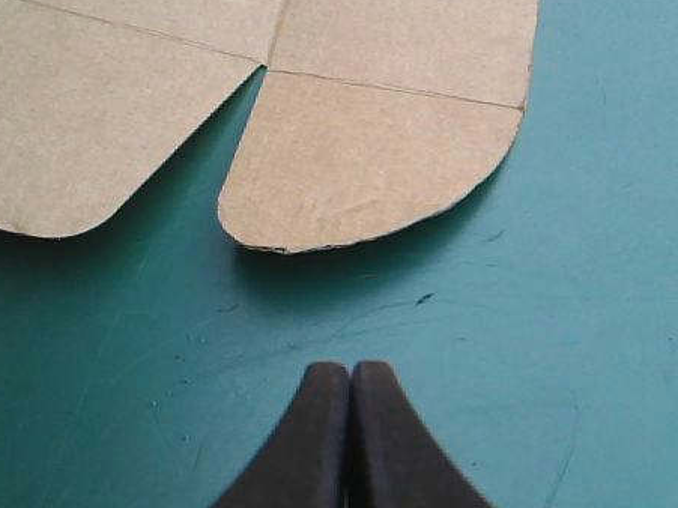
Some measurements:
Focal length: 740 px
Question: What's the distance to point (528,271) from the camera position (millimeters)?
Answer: 244

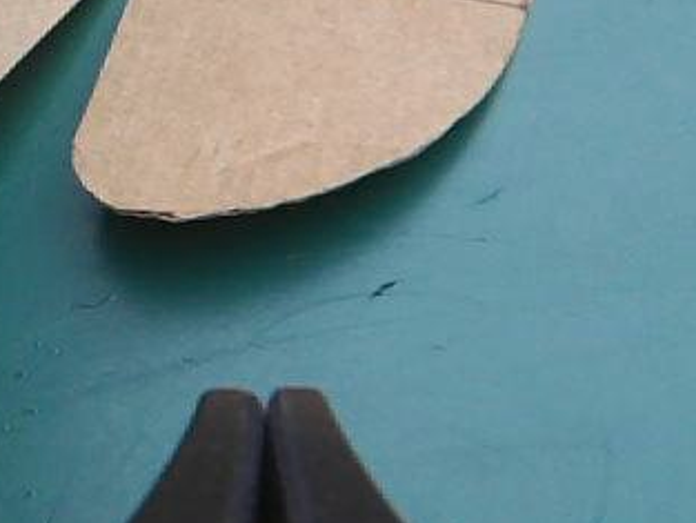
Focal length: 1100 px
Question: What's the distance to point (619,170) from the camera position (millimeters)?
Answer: 257

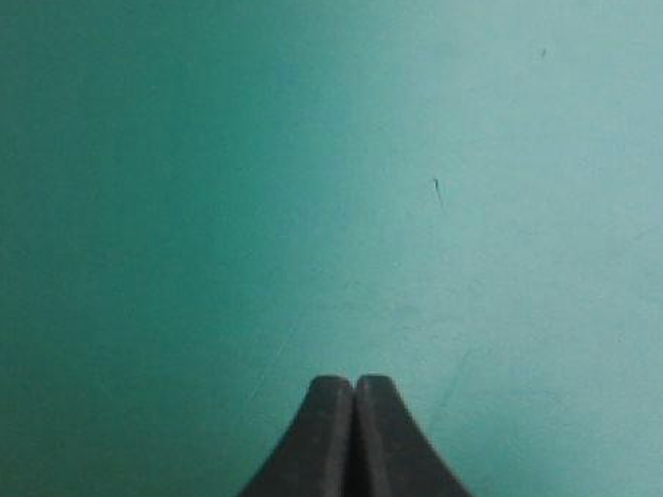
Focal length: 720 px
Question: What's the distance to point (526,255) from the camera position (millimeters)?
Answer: 342

